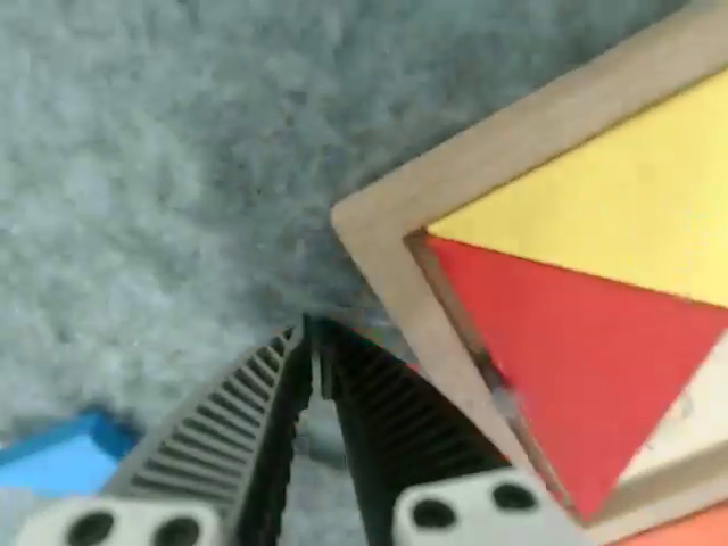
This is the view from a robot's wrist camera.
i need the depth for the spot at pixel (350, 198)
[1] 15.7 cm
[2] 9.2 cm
2

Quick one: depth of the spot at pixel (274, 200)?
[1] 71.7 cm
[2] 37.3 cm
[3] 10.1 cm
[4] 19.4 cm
3

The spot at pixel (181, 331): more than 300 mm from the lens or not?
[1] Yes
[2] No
2

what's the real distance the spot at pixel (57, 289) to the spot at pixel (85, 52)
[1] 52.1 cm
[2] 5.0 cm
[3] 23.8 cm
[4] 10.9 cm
2

